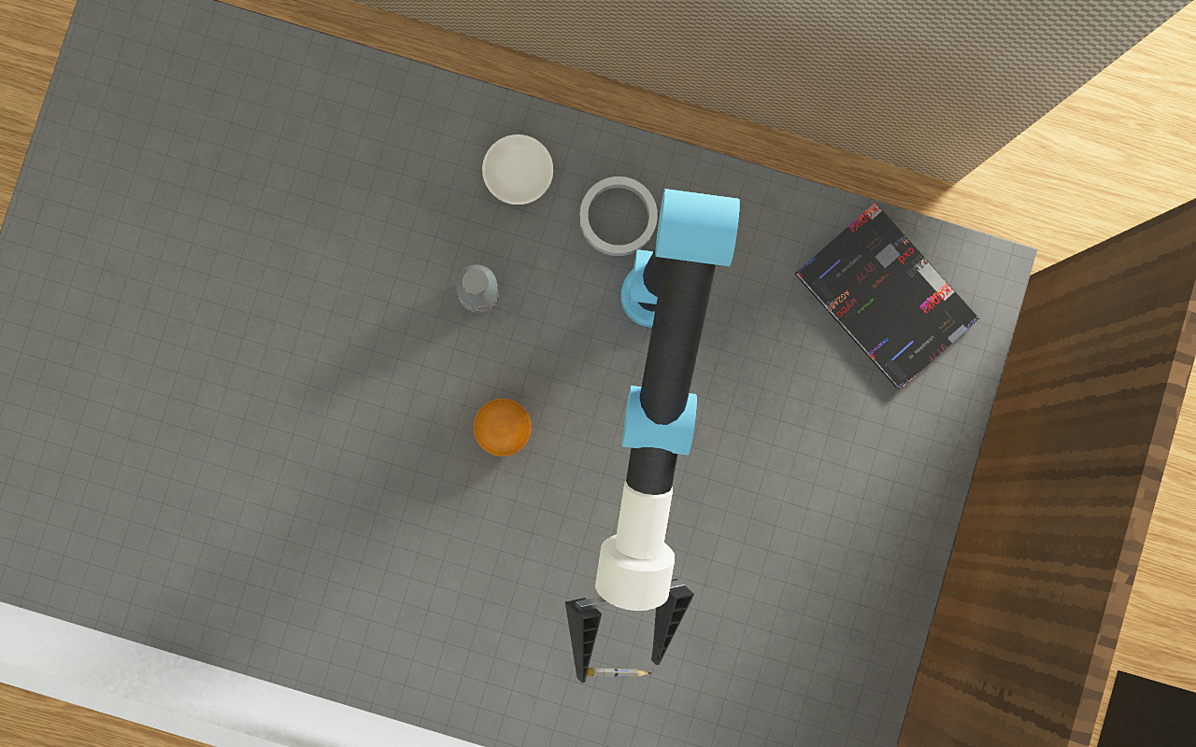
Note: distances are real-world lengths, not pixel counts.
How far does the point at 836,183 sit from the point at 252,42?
1136mm

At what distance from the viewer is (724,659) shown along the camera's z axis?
2.15 metres

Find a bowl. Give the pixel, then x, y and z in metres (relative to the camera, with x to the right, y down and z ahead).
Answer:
(518, 169), at (-0.099, -0.254, 2.181)

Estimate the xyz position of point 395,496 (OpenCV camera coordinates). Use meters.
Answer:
(-0.248, 0.151, 2.150)

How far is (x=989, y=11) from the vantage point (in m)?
2.10

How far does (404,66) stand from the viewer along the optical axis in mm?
2190

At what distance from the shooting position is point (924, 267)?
7.131 ft

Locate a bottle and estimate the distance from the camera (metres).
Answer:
[476, 288], 2.055 metres

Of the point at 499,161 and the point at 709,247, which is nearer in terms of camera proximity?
the point at 709,247

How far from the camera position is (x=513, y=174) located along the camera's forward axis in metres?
2.18

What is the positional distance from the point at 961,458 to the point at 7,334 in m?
1.19

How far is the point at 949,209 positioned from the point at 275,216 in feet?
4.16

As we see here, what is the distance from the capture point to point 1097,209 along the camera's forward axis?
9.723 feet

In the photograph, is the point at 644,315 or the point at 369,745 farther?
the point at 644,315

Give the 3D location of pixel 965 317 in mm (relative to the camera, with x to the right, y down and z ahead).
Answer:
(456, -69, 2170)

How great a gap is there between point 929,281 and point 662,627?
0.62 meters

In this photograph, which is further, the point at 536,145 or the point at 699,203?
the point at 536,145

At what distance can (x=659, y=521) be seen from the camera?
1.72 metres

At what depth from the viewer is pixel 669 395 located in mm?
1642
